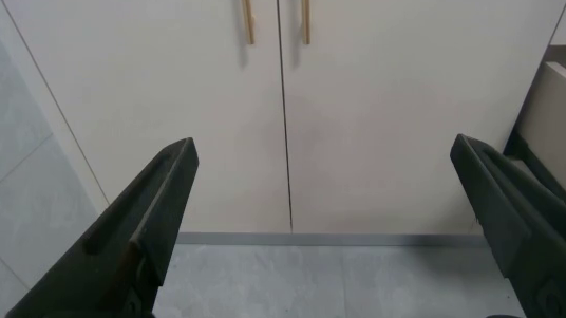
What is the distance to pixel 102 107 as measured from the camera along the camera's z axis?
0.617 meters

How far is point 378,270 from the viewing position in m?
0.824

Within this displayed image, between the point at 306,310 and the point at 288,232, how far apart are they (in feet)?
0.578

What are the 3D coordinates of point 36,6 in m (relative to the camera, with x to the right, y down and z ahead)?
(-0.365, -0.225, 0.521)

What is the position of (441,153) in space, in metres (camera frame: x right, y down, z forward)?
(0.296, -0.010, 0.624)

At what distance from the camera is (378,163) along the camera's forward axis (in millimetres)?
650

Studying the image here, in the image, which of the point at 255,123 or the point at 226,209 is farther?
the point at 226,209

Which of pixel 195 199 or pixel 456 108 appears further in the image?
pixel 195 199

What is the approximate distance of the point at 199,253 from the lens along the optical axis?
0.898 meters

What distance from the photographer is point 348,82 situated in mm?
555

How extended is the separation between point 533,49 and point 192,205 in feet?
2.248

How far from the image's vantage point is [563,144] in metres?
0.469

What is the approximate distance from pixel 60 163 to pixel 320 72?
20.77 inches

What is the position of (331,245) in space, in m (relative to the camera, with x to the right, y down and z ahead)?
(0.125, 0.227, 0.890)

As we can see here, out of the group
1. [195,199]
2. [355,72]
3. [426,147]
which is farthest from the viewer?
[195,199]

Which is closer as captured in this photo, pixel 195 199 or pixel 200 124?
pixel 200 124

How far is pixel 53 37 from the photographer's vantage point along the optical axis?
1.797ft

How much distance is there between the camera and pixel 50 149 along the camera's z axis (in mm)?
653

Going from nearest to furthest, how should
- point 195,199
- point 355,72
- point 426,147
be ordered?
point 355,72, point 426,147, point 195,199

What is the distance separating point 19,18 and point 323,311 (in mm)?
773

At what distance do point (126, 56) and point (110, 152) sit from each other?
8.37 inches

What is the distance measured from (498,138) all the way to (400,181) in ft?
0.627

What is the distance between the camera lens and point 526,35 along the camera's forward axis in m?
0.485
